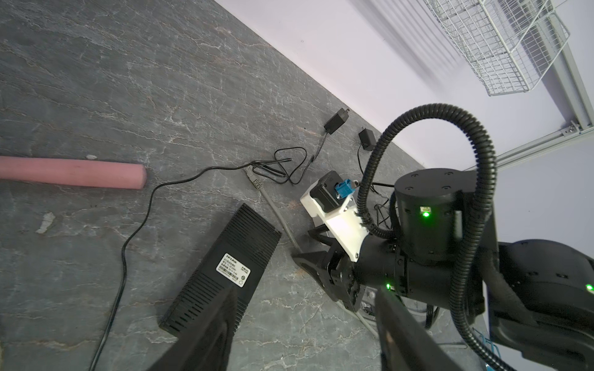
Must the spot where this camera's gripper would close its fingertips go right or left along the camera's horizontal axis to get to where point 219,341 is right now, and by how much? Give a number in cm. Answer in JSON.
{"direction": "left", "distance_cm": 2.8}

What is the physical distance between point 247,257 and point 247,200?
84 mm

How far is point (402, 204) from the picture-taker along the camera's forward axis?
184mm

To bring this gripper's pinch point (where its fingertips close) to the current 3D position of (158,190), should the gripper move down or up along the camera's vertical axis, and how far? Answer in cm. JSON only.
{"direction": "up", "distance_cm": 4.2}

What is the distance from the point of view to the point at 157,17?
33.8cm

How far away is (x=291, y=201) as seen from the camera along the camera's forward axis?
0.356 m

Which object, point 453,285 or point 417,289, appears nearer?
point 453,285

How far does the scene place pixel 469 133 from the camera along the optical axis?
142 mm

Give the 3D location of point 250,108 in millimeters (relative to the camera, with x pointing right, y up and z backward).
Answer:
(-93, 127, -383)

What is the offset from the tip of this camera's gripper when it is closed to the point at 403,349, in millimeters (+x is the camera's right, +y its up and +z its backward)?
(34, -1, 25)

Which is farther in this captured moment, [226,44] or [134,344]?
[226,44]

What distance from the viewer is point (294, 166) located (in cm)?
39.2

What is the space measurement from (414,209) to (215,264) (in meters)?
0.206

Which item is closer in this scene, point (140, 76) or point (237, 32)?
point (140, 76)

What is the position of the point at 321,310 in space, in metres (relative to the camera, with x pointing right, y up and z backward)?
(0.031, -0.178, -0.310)

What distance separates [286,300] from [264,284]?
3.9cm

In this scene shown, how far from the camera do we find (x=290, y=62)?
0.523m

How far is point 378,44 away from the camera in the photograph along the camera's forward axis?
51.3 centimetres

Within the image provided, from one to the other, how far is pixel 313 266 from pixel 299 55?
0.489 metres

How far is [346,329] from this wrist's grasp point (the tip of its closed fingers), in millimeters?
287

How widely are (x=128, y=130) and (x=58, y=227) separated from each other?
116 mm

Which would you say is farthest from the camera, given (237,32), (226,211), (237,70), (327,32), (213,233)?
(327,32)

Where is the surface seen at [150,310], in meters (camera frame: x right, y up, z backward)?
(-0.147, -0.116, -0.204)

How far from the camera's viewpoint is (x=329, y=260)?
0.245 m

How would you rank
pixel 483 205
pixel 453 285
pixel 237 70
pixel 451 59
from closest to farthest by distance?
pixel 483 205 → pixel 453 285 → pixel 237 70 → pixel 451 59

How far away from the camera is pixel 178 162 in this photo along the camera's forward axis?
271 millimetres

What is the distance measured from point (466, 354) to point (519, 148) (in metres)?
0.660
